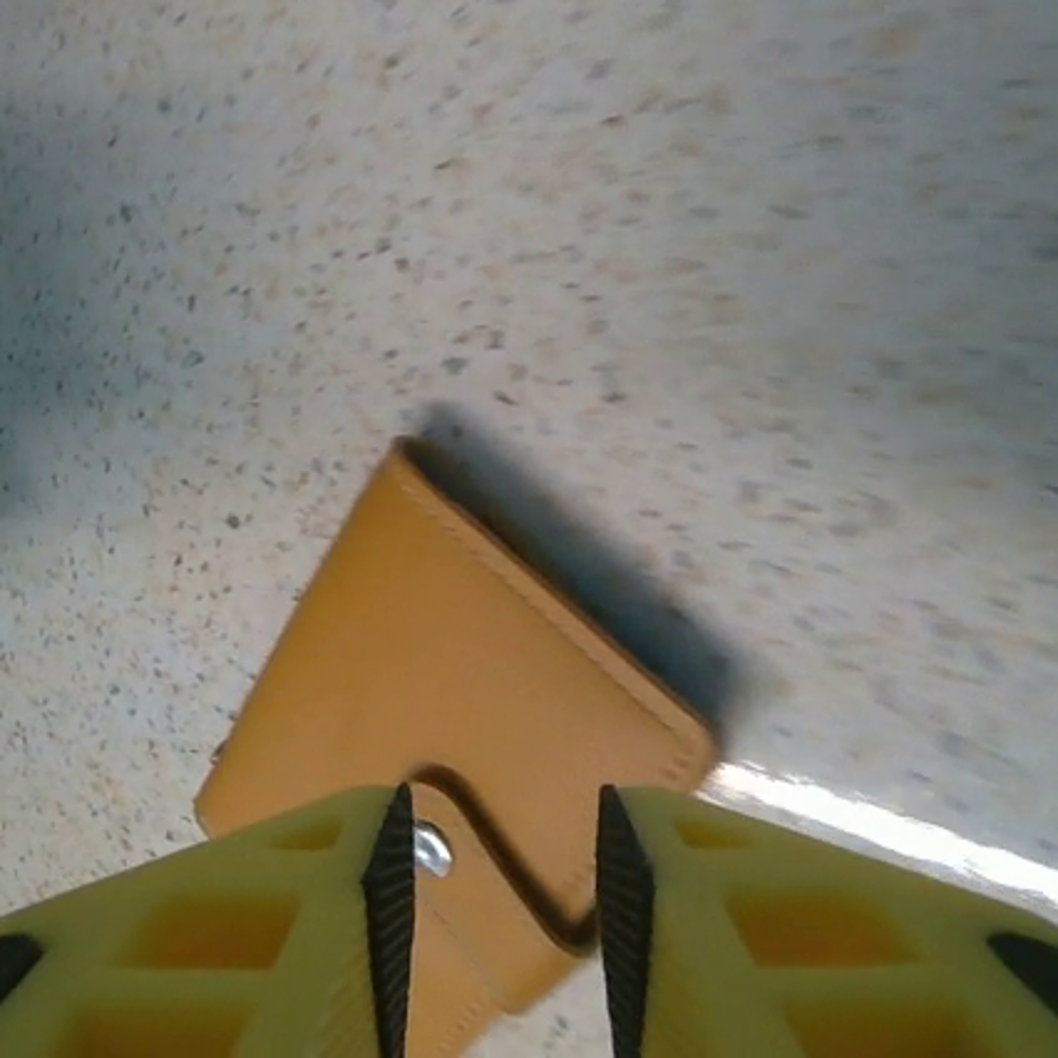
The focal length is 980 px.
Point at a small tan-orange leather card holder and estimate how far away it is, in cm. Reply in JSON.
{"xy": [428, 666], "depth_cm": 16.9}
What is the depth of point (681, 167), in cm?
14.4
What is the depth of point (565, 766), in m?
0.156
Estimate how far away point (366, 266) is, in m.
0.182
